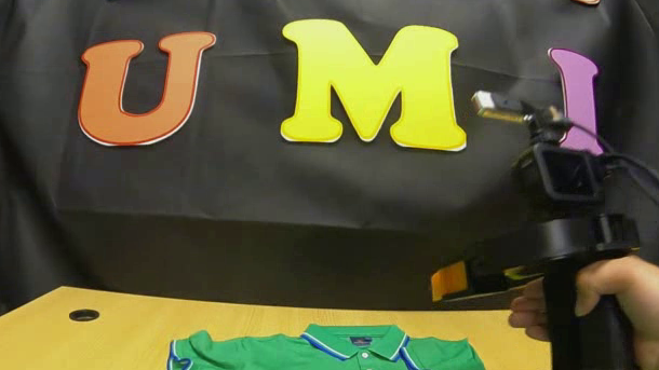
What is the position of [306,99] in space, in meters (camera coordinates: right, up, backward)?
(-0.037, 0.180, -0.625)

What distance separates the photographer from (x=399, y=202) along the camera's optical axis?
0.620 meters

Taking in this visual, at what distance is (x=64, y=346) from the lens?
0.314 metres

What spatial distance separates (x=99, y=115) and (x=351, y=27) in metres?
0.549

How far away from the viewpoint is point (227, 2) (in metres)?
0.637

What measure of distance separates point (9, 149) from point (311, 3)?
754 millimetres

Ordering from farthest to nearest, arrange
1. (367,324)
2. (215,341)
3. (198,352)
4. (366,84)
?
(366,84) → (367,324) → (215,341) → (198,352)

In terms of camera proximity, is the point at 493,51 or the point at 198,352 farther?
the point at 493,51

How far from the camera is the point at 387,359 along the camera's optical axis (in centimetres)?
39.8

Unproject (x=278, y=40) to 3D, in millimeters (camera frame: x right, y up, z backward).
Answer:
(-84, 332, -634)

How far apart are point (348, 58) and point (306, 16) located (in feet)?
0.461

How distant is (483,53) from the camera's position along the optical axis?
0.664m

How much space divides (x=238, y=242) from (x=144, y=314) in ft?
0.735

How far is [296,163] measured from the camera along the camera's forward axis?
0.614 metres

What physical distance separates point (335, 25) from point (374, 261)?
1.733 ft

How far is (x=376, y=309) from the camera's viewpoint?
61.7cm

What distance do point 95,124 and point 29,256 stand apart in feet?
1.231

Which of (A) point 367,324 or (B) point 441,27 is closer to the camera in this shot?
(A) point 367,324

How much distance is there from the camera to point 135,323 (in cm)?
43.7

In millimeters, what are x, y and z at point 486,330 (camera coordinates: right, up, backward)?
(293, -268, -519)

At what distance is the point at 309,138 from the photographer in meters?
0.621

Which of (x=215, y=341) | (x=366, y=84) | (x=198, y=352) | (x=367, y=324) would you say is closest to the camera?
(x=198, y=352)
